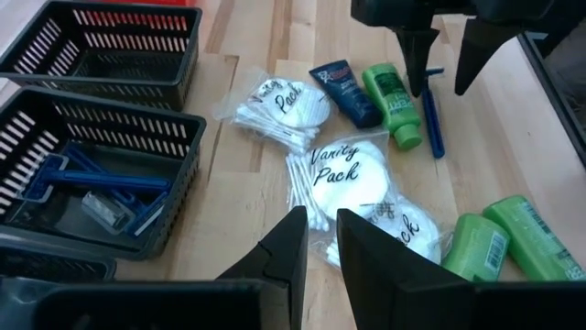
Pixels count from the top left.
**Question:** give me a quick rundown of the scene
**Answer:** A light wood work surface has black slotted baskets on the left, one holding blue razors. Clear packs of cotton items, a dark blue tube and green bottles are spread out in the middle and to the right. Dark gripper fingers show at the bottom edge, and another dark gripper is at the top right.

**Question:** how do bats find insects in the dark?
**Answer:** Most insect-eating bats use echolocation, making calls and listening for the echoes.

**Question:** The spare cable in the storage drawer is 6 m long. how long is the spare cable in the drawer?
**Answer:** 6 m

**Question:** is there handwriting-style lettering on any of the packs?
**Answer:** Yes, in black.

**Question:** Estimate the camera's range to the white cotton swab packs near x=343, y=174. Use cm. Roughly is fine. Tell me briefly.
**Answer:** Estimated at 23 cm.

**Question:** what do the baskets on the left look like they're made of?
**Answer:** They look like black molded plastic.

